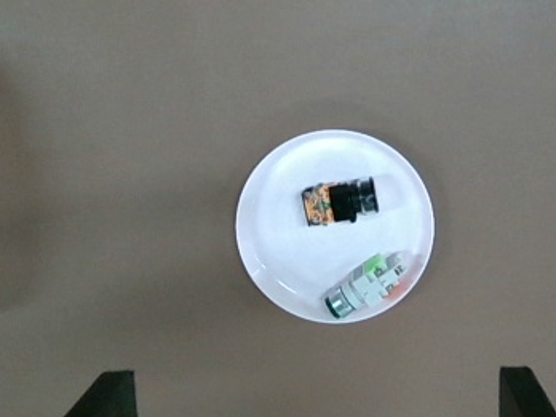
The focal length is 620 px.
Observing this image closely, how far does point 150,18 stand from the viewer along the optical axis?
1.889 ft

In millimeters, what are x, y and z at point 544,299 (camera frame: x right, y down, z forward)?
(259, 89, 583)

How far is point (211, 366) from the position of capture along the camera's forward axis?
25.31 inches

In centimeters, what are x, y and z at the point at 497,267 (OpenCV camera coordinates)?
(21.2, 5.7, 58.2)

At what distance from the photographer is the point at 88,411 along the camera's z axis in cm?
13.8

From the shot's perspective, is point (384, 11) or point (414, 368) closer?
point (384, 11)

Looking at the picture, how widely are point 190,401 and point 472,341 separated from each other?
0.944 feet

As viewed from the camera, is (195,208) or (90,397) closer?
(90,397)

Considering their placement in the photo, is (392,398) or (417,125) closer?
(417,125)

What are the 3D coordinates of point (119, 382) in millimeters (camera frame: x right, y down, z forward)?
(-37, 40, 154)

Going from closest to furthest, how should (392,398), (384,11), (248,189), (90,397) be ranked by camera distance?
(90,397) < (384,11) < (248,189) < (392,398)

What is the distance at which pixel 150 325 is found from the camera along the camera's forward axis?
2.106 feet

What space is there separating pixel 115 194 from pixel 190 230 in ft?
0.261

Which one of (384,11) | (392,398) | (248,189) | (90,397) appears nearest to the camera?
(90,397)

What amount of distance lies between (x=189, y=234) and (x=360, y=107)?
20.5cm

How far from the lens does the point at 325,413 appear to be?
63.8 centimetres

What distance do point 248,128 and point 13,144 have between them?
0.740ft

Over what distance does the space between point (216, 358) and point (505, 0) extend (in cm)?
44.3

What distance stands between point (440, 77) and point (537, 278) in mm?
217

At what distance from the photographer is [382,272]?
572 millimetres

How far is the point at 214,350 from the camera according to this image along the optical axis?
639 millimetres

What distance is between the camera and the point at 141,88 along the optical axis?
0.592 m

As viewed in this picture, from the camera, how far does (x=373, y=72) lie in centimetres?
55.9
